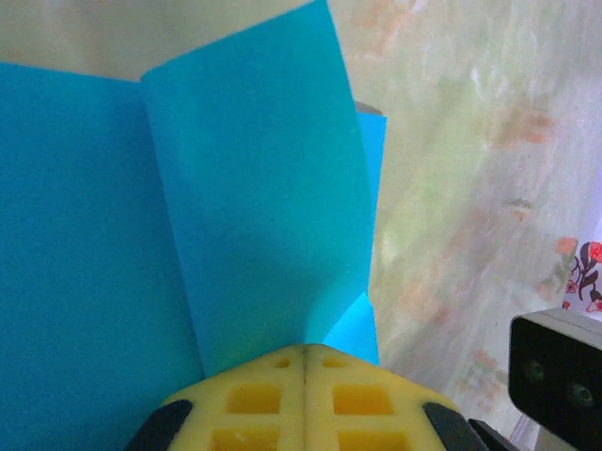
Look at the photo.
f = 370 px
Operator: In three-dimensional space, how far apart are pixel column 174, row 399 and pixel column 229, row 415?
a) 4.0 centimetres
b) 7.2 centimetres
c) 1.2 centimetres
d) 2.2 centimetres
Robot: c
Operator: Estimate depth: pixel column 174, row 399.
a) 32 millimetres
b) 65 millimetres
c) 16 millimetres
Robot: b
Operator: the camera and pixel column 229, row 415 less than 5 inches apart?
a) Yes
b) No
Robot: a
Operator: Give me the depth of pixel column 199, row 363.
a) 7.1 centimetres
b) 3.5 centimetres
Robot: a
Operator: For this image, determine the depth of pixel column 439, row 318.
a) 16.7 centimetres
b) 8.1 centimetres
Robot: a
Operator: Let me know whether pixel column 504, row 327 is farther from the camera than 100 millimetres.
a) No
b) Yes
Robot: b
